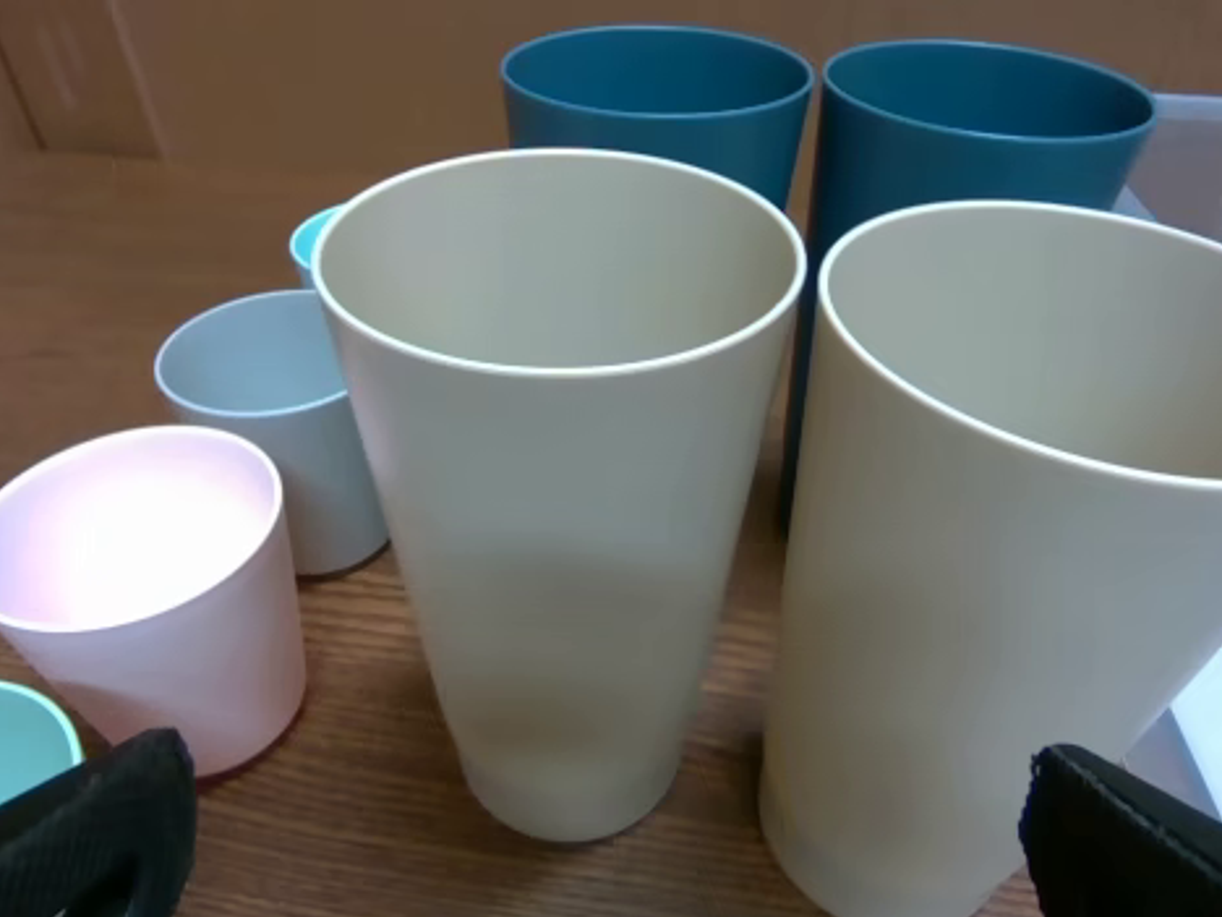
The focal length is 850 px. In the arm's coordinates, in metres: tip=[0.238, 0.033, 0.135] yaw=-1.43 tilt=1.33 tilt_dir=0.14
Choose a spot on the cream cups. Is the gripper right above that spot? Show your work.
Cream cups: at (560, 471)
Going straight down, the gripper lands: below the picture
Error right in the picture ≈ -0.008 m
Error up in the picture ≈ 0.052 m
Picture right, in the arm's axes = (cos(yaw), sin(yaw)) = (cos(-1.43), sin(-1.43)) = (0.140, -0.990)
Picture up, in the arm's axes = (-sin(yaw), cos(yaw)) = (0.990, 0.140)
Move = error right · picture right + error up · picture up = -0.008 · (0.140, -0.990) + 0.052 · (0.990, 0.140) = (0.050, 0.015) m
Target = tip + move = (0.238, 0.033) + (0.050, 0.015) = (0.288, 0.048) m
Length of the move = √(0.050² + 0.015²) = 0.052 m
Lined up (within 0.02 m)? 0.052 ≥ 0.02, so no
